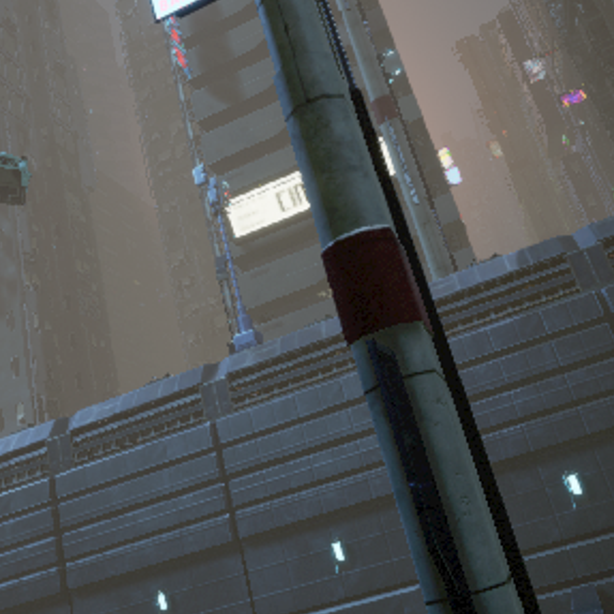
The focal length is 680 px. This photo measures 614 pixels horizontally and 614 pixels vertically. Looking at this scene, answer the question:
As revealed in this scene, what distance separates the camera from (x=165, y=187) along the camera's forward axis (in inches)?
2936

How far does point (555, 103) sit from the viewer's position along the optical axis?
181 feet

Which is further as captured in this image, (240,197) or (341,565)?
(240,197)

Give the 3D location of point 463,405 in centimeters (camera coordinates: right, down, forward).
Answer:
(171, 107, 746)

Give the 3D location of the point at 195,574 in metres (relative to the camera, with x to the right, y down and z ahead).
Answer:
(-3.27, 7.92, 20.62)

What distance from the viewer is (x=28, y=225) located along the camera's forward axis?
47599 millimetres

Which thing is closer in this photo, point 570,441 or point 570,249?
point 570,441

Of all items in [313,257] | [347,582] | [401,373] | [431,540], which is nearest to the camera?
[431,540]

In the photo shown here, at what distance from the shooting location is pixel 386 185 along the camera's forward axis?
8386 millimetres

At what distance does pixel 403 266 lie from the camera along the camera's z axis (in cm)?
714

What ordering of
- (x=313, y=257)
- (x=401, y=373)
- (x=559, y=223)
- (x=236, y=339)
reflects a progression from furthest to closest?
1. (x=559, y=223)
2. (x=313, y=257)
3. (x=236, y=339)
4. (x=401, y=373)

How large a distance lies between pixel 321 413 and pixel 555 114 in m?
44.1

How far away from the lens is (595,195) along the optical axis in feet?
172

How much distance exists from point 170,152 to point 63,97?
1703 cm

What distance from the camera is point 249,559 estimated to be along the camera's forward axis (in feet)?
66.2

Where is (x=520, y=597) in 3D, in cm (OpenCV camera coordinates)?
(212, 286, 678)

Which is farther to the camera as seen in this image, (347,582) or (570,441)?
(347,582)

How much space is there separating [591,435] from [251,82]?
93.3ft

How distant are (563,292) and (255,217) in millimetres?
19858

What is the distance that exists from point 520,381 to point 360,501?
219 inches

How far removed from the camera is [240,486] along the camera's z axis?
2060 cm

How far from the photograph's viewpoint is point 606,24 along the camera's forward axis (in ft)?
110

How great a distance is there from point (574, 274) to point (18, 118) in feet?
147
